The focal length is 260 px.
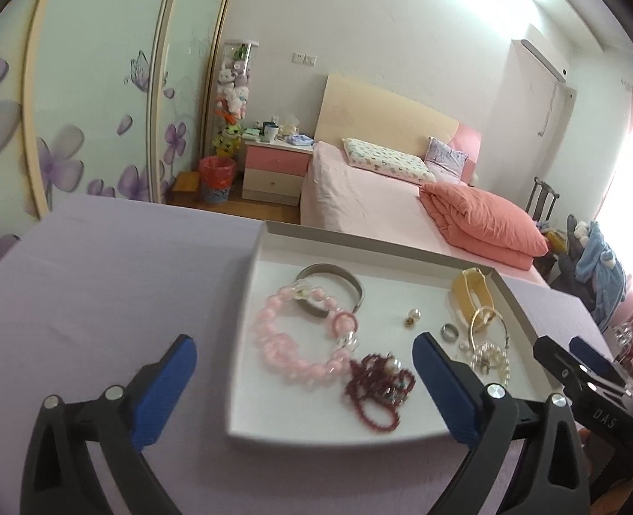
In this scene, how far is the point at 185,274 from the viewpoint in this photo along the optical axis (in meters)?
0.225

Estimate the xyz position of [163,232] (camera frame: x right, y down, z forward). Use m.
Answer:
(-0.173, -0.030, 0.263)

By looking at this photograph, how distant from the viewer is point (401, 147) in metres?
1.963

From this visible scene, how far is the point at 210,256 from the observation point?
0.253m

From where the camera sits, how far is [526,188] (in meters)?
2.271

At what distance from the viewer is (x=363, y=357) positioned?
201 mm

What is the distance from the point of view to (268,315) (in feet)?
0.651

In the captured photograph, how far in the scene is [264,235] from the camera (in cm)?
26.4

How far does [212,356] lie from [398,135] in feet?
7.113

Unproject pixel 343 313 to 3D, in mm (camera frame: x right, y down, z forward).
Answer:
(23, 46, 214)

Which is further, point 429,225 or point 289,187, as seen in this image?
point 289,187

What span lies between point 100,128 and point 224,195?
3.608ft

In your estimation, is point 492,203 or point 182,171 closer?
point 492,203

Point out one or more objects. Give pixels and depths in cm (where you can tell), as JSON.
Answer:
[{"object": "pearl earring", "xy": [412, 317], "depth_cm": 24.2}, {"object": "yellow watch", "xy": [474, 293]}, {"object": "dark red bead string", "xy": [375, 388]}, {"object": "silver ring", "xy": [450, 332]}, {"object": "pink bead bracelet", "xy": [289, 353]}, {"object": "grey cuff", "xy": [349, 280], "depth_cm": 26.4}]

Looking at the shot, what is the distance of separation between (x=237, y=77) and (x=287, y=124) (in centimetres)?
55.5

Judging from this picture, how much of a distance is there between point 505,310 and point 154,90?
1.495 m

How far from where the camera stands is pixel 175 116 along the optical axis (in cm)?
124.3

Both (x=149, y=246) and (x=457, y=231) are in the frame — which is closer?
(x=149, y=246)
